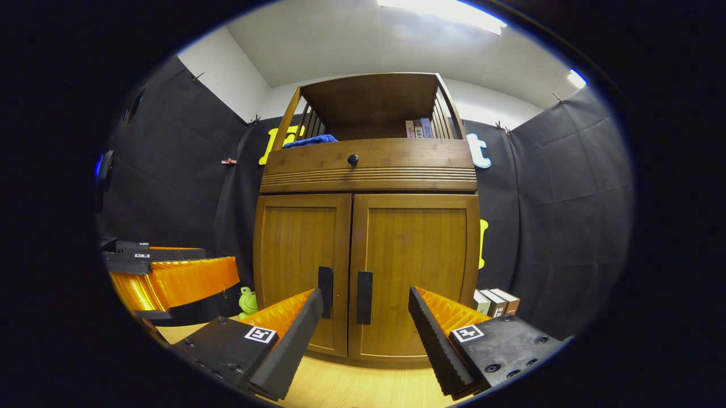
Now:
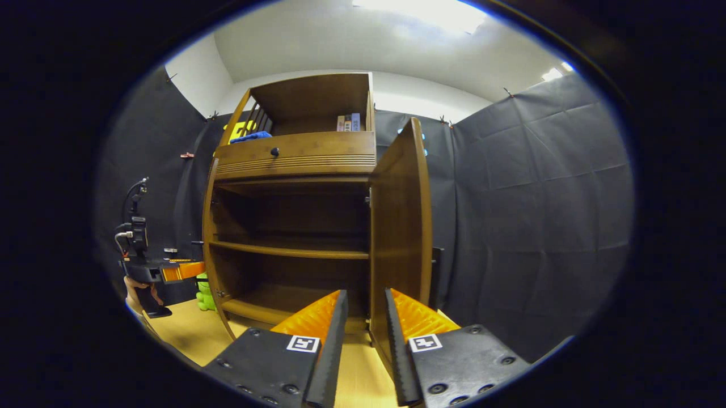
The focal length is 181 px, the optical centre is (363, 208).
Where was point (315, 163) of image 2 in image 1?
[409, 176]
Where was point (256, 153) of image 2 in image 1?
[326, 161]
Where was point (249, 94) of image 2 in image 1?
[300, 94]
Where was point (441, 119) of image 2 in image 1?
[497, 125]
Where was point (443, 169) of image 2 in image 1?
[506, 179]
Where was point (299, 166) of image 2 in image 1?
[388, 179]
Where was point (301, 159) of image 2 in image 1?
[389, 170]
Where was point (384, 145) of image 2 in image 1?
hidden
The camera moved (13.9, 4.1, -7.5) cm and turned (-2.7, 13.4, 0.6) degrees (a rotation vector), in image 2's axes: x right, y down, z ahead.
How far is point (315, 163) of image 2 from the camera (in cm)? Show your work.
Match in image 1: (409, 176)
Lens distortion: too large to triangulate
Depth by eye ≈ 46.8 cm
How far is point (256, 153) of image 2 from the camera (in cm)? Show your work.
Match in image 1: (326, 161)
Lens distortion: too large to triangulate
Depth by eye ≈ 46.7 cm
